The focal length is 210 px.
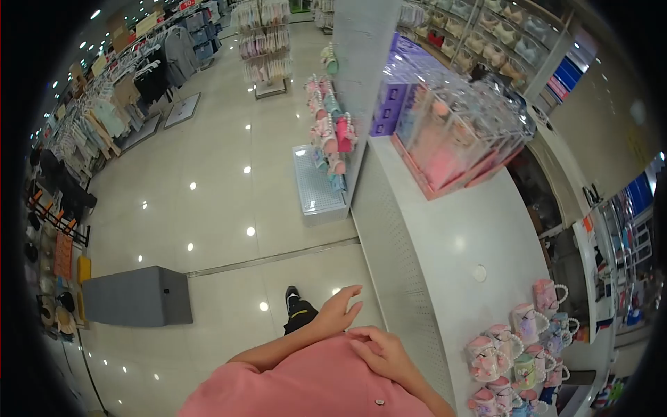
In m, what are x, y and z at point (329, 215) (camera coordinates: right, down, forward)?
(-0.126, -0.051, 1.607)

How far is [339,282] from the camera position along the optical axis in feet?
4.976

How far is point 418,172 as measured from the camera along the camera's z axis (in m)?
0.707

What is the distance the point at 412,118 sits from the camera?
628mm

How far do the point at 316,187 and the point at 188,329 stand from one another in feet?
5.391

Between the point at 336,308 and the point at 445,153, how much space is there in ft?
1.692

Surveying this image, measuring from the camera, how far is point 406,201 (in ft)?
2.325

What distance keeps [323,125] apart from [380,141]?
0.884 ft

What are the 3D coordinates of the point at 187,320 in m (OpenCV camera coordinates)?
(-1.308, 0.805, 1.251)

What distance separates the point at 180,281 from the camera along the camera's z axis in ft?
3.961

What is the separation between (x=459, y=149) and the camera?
50.2cm

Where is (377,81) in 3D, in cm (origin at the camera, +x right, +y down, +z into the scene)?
(10.1, -45.1, 56.8)

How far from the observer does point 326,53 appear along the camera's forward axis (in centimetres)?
82.5

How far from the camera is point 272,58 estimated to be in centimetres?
173.7

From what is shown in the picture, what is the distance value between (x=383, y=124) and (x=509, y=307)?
872mm

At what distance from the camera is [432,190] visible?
2.202 ft

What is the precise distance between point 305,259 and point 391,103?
1.236 metres

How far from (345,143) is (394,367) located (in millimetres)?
823
